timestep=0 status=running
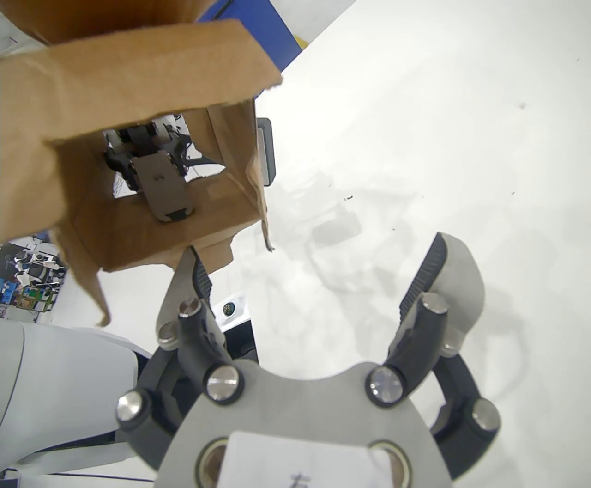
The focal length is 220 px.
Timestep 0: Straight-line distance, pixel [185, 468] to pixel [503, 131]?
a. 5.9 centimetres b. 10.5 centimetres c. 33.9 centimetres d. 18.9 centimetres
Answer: c. 33.9 centimetres
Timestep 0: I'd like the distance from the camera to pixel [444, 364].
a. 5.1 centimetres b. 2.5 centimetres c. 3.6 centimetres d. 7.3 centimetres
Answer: d. 7.3 centimetres
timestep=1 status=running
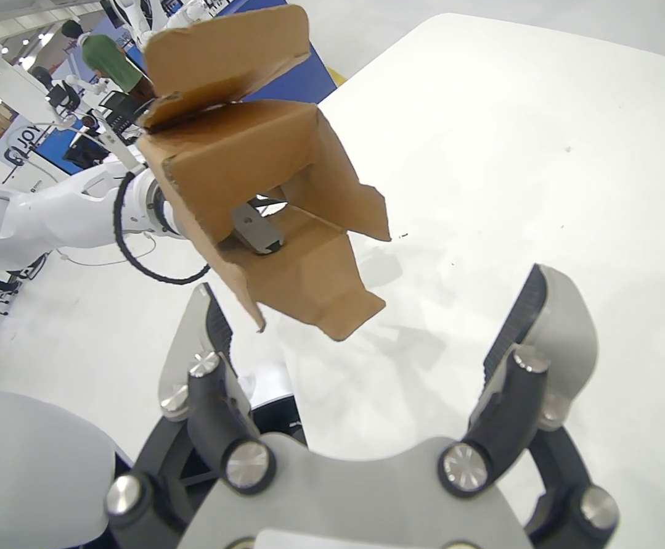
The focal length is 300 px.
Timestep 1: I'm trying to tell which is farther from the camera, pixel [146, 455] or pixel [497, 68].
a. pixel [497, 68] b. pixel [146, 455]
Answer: a. pixel [497, 68]
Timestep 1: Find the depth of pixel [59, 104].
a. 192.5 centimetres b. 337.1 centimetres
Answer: b. 337.1 centimetres
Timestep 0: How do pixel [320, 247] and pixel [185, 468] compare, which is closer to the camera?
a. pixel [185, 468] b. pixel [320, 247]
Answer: a. pixel [185, 468]
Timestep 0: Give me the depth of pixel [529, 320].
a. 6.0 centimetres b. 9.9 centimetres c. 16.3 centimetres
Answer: c. 16.3 centimetres
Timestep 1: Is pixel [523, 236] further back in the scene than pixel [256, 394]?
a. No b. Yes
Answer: a. No
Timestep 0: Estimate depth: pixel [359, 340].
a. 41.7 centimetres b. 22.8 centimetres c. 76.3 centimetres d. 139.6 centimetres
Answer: b. 22.8 centimetres
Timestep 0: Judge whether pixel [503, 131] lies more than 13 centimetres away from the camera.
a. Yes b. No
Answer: a. Yes
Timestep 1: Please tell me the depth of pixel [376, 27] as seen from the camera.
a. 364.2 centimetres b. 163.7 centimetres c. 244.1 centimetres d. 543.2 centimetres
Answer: c. 244.1 centimetres
